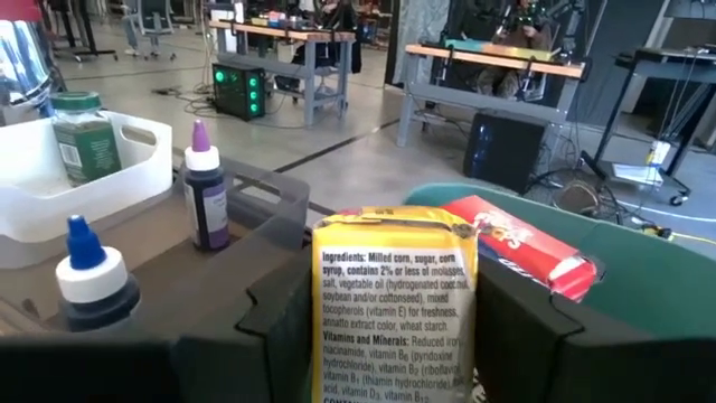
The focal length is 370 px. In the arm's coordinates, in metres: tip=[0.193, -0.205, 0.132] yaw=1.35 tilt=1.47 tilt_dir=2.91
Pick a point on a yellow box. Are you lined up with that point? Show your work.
Yellow box: pixel (392, 308)
Where the gripper would land if lowered straight down: (390, 261)
Error right in the picture: about -0.003 m
Error up in the picture: about -0.025 m
Picture right, in the arm's axes = (cos(yaw), sin(yaw)) = (cos(1.35), sin(1.35)) = (0.219, 0.976)
Picture up, in the arm's axes = (-sin(yaw), cos(yaw)) = (-0.976, 0.219)
Move = error right * picture right + error up * picture up = -0.003 * (0.219, 0.976) + (-0.025) * (-0.976, 0.219) = (0.024, -0.008) m
New position = tip + move = (0.193, -0.205) + (0.024, -0.008) = (0.217, -0.213) m
Length of the move = sqrt(0.024^2 + (-0.008)^2) = 0.025 m
Lined up (within 0.02 m)? 0.025 >= 0.02, so no
